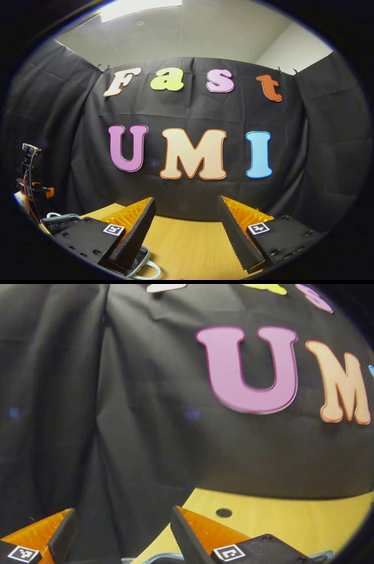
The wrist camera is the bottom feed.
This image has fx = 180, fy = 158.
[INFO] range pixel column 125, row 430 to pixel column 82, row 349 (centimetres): 39.3
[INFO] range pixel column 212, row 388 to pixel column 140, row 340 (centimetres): 32.2
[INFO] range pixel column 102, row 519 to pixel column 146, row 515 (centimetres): 19.3
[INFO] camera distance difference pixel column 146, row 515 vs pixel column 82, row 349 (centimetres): 14.6
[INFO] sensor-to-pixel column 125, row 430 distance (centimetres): 62.9
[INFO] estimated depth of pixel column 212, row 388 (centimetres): 54.7
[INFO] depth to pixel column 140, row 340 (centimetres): 57.4
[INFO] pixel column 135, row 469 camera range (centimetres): 64.6
